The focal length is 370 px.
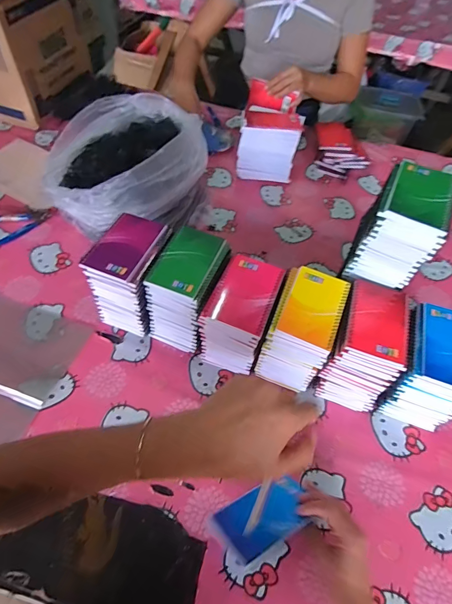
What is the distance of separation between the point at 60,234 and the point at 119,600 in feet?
2.18

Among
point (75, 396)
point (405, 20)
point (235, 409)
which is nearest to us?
point (235, 409)

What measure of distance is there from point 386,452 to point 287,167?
0.67 metres

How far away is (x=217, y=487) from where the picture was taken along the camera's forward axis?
54.7 centimetres

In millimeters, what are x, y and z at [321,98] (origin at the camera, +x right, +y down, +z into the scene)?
(278, -592, 1080)

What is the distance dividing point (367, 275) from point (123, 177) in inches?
18.18

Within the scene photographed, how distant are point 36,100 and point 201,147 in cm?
56.0

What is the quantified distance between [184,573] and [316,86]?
1.15 metres

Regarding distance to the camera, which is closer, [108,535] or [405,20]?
[108,535]

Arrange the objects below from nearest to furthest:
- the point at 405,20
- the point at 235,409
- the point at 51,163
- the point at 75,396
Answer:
the point at 235,409 → the point at 75,396 → the point at 51,163 → the point at 405,20

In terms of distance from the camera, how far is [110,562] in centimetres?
48.6

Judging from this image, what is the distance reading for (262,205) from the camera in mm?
932

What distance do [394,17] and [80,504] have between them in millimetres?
2466

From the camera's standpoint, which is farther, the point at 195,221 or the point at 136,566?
the point at 195,221

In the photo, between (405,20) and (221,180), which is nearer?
(221,180)

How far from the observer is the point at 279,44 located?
108.2 cm

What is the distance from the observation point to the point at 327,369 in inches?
22.56

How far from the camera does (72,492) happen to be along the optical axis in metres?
0.32

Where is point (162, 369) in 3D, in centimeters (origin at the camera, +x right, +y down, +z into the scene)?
(-11.0, 11.7, 64.8)

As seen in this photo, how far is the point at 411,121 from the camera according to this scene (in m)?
2.11

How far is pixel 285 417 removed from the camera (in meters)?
0.31

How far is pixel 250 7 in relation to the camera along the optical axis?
1064mm

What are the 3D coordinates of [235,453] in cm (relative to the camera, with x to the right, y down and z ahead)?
(0.8, 12.4, 30.6)
